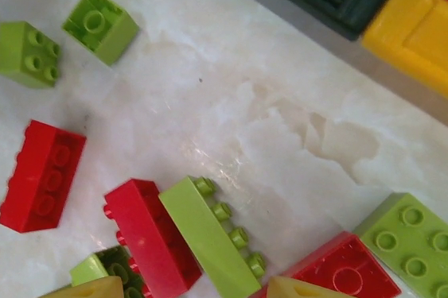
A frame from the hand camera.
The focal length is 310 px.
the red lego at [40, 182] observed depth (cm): 17.7
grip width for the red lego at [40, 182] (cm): 3.5
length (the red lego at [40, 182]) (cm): 6.3
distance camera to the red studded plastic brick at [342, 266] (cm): 14.5
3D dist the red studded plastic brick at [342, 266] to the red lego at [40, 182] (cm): 16.5
